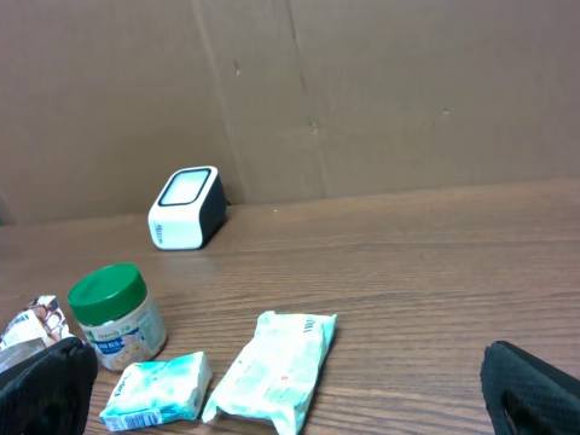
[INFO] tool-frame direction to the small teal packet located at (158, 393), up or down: down
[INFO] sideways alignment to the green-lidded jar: left by 16 cm
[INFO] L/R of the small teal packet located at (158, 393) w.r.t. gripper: left
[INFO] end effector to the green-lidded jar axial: 21 cm
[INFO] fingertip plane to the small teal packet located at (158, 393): 14 cm
